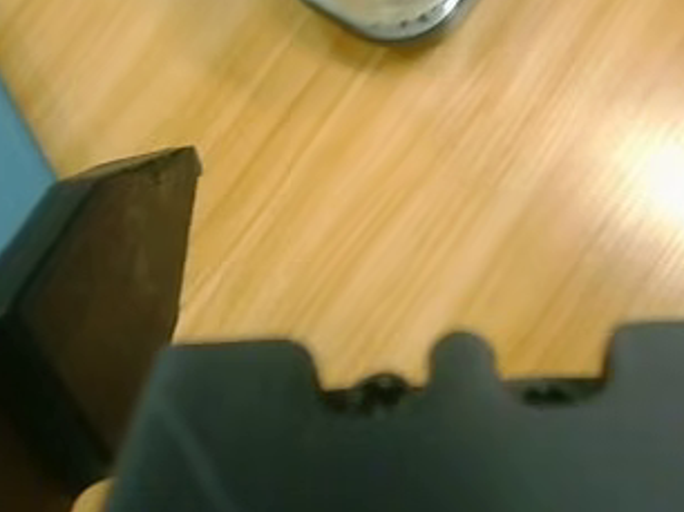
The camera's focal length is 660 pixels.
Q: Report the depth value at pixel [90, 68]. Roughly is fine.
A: 32 centimetres
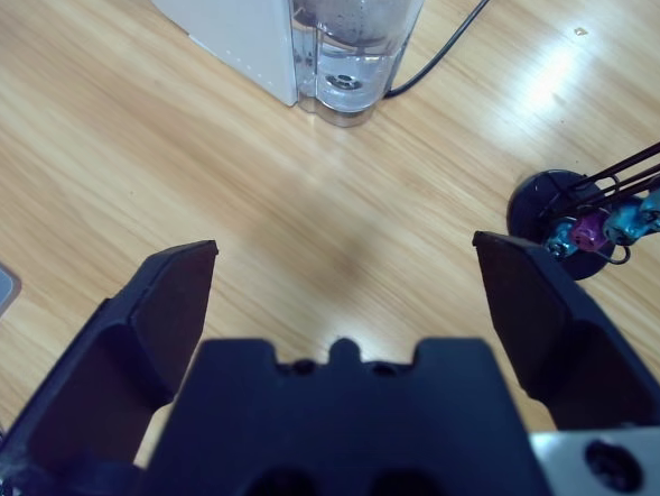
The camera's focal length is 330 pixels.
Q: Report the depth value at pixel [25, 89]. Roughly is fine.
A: 32 centimetres
